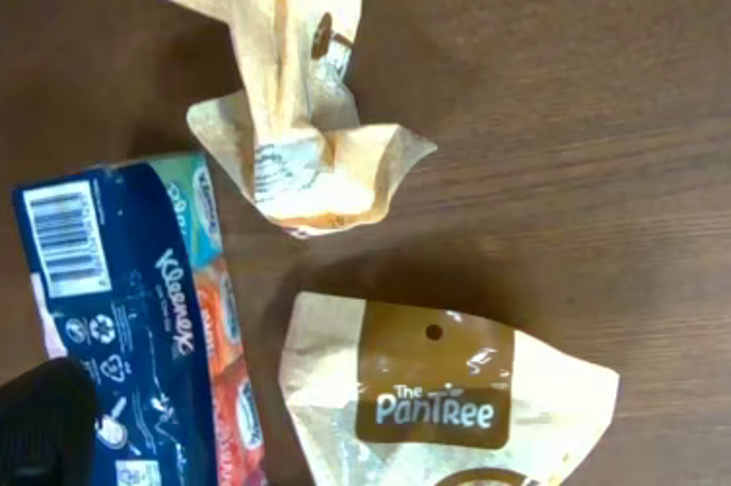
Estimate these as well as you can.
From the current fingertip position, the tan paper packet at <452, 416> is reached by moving 6 mm to the right, 149 mm down and 131 mm forward.
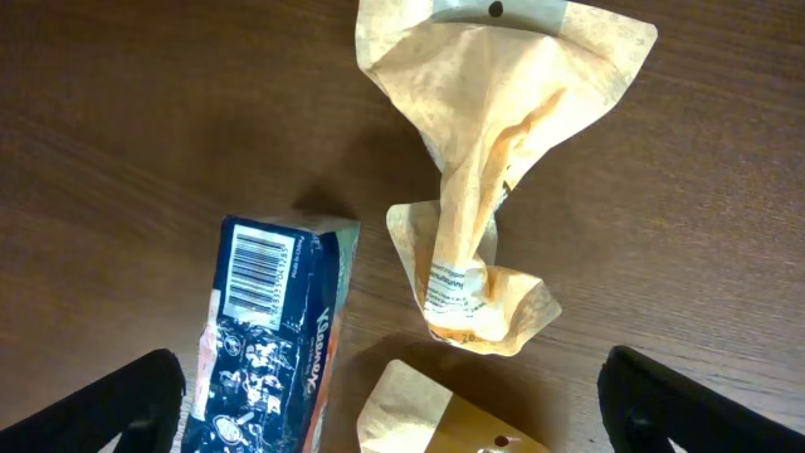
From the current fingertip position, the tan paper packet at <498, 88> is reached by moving 45 mm to the right, 46 mm up and 131 mm forward.
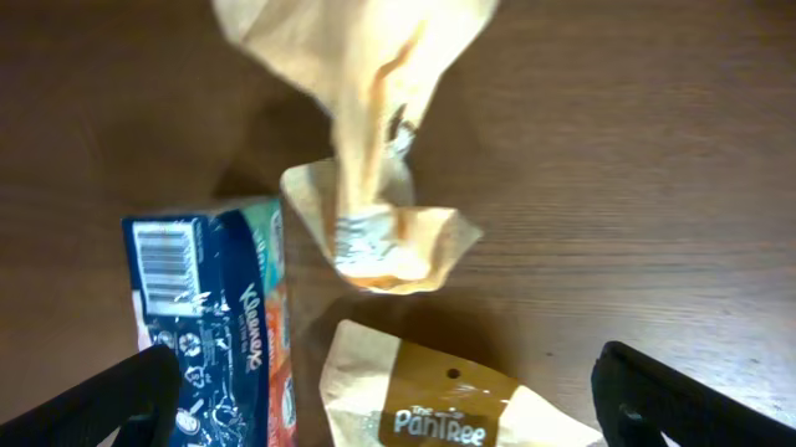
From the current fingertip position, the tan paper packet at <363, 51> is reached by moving 16 mm to the left, 62 mm up and 131 mm forward.
